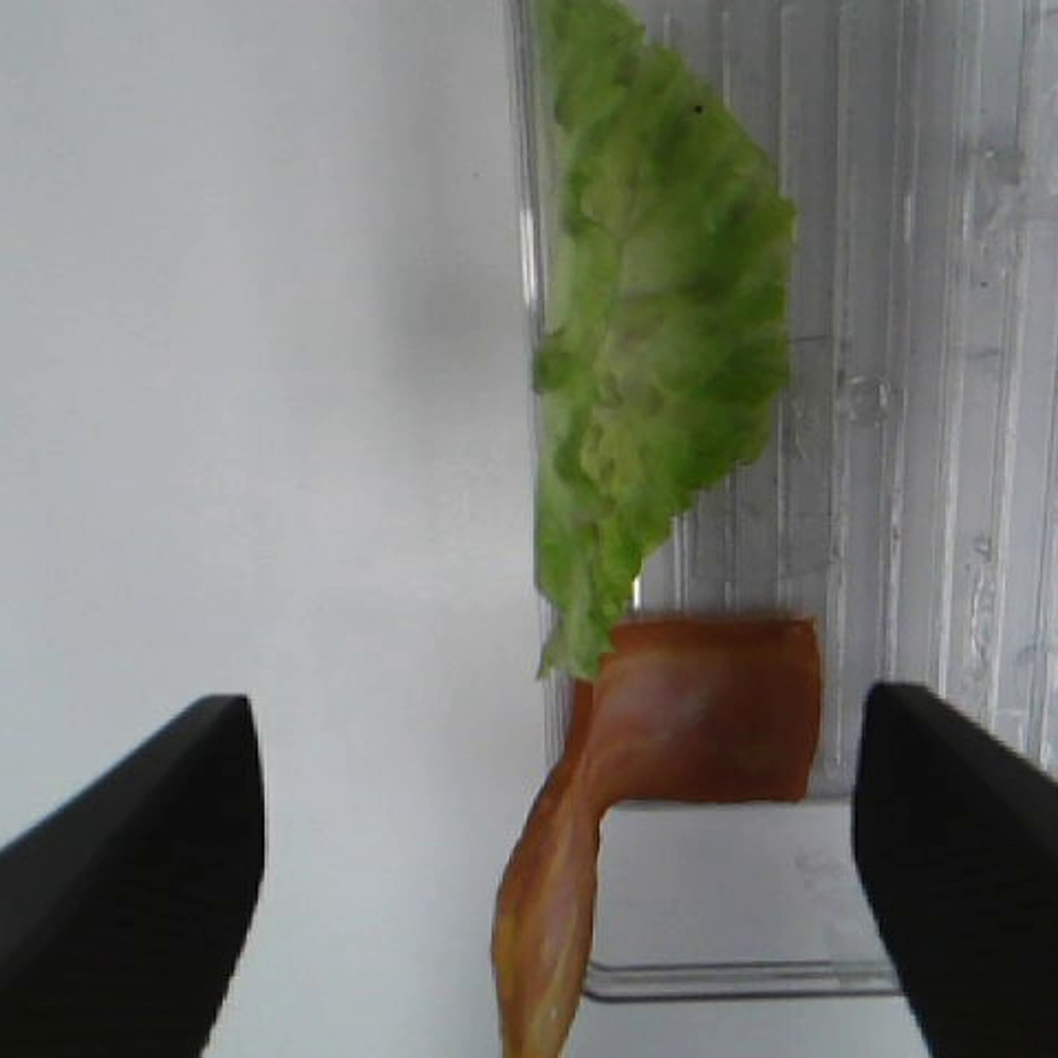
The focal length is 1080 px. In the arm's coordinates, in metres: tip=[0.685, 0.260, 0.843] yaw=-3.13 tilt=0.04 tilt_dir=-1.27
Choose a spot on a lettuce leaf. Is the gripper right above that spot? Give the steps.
Lettuce leaf: pixel (662, 353)
Going straight down, the gripper lands at: (552, 609)
Error right in the image ≈ 0.021 m
Error up in the image ≈ 0.025 m
Image right, in the arm's axes = (cos(yaw), sin(yaw)) = (cos(-3.13), sin(-3.13)) = (-1.000, -0.012)
Image up, in the arm's axes = (-sin(yaw), cos(yaw)) = (0.012, -1.000)
Move = error right × image right + error up × image up = 0.021 × (-1.000, -0.012) + 0.025 × (0.012, -1.000) = (-0.021, -0.025) m
New position = tip + move = (0.685, 0.260) + (-0.021, -0.025) = (0.664, 0.235) m
Length of the move = √((-0.021)² + (-0.025)²) = 0.033 m
Lined up (within 0.02 m)? 0.033 ≥ 0.02, so no
